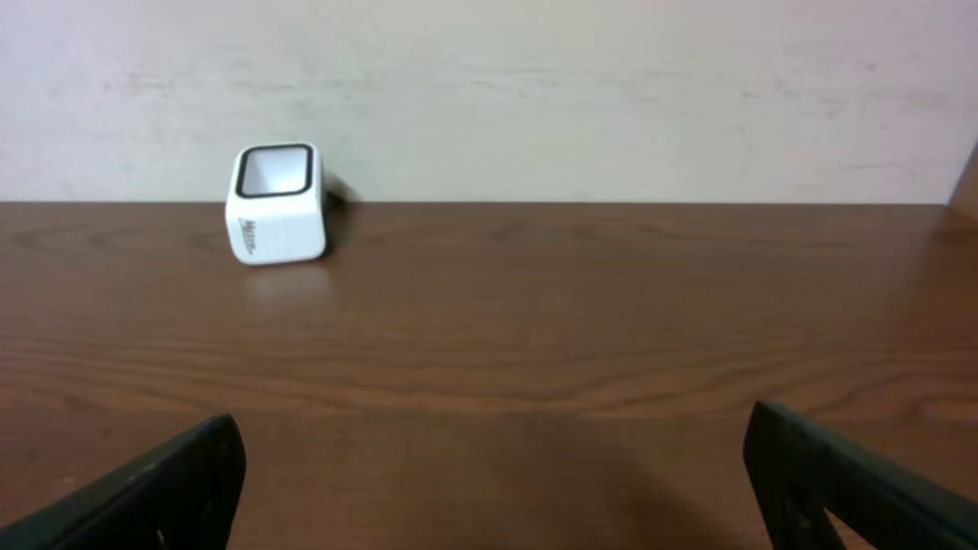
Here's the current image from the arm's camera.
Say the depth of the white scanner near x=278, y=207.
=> 45.1 cm.
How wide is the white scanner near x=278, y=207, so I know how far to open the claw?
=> 8.7 cm.
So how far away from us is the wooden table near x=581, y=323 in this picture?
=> 39.7 cm.
